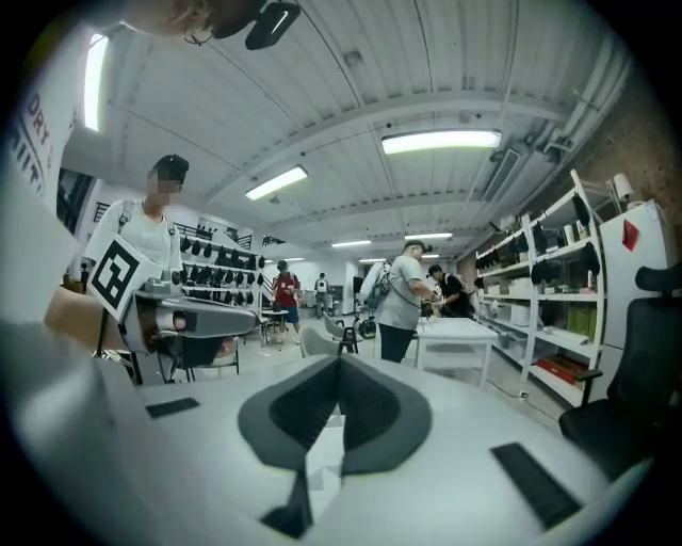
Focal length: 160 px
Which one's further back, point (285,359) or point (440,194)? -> Point (440,194).
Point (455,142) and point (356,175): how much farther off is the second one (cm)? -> Approx. 124 cm.
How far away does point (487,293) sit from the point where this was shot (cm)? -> Approx. 260 cm.
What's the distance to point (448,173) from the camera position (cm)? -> Approx. 206 cm.
